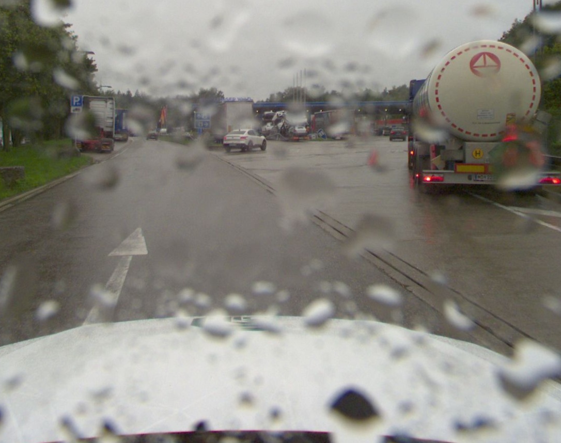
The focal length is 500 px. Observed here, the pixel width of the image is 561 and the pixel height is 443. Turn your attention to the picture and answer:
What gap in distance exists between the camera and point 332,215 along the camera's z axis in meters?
9.14

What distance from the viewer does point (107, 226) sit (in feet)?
26.1

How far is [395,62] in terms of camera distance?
10.4 meters

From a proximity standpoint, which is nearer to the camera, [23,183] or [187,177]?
[23,183]

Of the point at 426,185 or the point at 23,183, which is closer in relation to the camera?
the point at 426,185

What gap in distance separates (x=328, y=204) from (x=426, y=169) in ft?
6.58

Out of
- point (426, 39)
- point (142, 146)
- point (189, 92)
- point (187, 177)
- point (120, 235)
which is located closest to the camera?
point (120, 235)

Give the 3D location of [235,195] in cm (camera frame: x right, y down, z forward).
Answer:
(-109, -61, 1173)

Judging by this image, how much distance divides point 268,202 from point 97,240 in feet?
14.9

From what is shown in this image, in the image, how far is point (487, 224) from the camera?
8297 mm

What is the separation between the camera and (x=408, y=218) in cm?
883

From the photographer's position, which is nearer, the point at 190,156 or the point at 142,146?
the point at 190,156

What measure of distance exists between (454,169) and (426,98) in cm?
155

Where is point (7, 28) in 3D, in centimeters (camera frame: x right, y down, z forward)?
(-1079, -739, 1776)

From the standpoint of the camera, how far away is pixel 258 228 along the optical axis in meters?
7.79

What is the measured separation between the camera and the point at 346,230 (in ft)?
25.7

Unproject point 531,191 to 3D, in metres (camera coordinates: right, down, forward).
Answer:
(4.64, -0.62, 10.03)

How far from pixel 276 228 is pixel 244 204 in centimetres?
259

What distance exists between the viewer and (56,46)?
58.0 feet

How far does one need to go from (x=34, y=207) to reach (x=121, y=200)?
183cm

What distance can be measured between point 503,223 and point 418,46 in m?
4.05

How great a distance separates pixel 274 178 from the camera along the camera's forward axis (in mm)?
15712

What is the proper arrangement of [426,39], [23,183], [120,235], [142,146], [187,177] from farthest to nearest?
[142,146] → [187,177] → [23,183] → [426,39] → [120,235]
